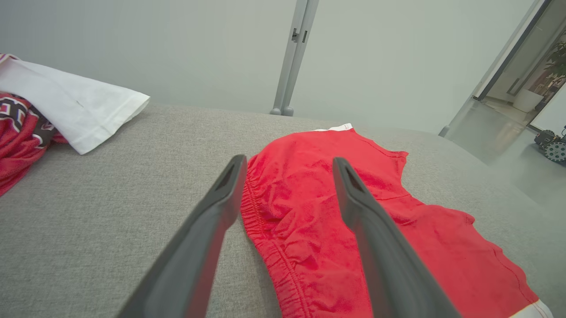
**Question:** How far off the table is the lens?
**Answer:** about 18.7 cm

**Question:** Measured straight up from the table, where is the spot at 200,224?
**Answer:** about 12.5 cm

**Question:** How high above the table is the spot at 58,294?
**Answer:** about 0.0 cm

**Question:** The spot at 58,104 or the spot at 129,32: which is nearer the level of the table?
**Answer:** the spot at 129,32

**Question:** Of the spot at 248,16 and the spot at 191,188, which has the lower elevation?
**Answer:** the spot at 191,188

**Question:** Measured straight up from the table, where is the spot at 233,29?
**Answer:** about 7.5 cm

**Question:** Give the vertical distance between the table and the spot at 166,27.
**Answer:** about 4.9 cm

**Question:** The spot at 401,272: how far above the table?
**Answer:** about 13.6 cm

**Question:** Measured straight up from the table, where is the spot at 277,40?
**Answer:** about 7.1 cm

